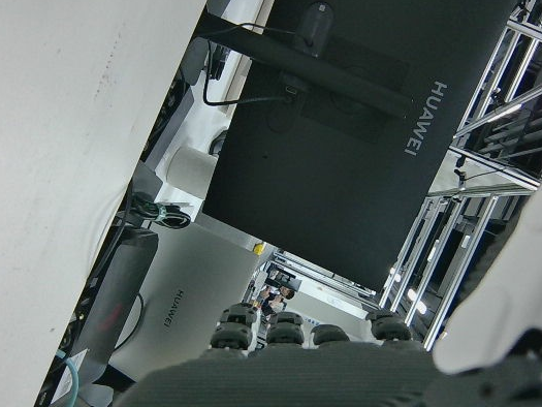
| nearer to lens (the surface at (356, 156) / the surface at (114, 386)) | the surface at (356, 156) |
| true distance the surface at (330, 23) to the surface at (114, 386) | 0.765 meters |
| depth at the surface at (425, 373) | 0.108 meters |
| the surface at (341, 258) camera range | 0.736 meters |
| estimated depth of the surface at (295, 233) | 0.748 meters |
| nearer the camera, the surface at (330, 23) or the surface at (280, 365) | the surface at (280, 365) |
